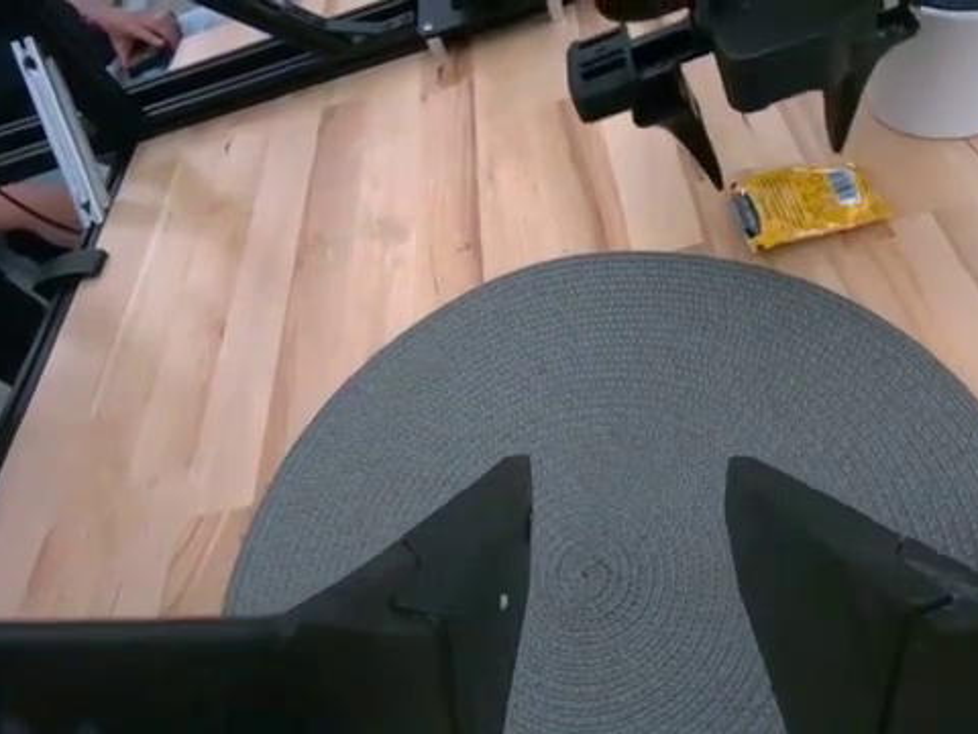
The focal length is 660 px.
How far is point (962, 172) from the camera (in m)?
0.362
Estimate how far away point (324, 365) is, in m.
0.401
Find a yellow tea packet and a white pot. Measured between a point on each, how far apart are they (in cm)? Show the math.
Yellow tea packet: at (797, 202), depth ≈ 36.6 cm
White pot: at (952, 84), depth ≈ 34.6 cm
Difference in the image plane ≈ 9.6 cm
Depth difference = 36.6 - 34.6 = 2.0 cm
Distance = sqrt(difference in the image plane^2 + depth difference^2) = sqrt(9.6^2 + 2.0^2) = 9.8 cm
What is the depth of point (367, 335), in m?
0.406
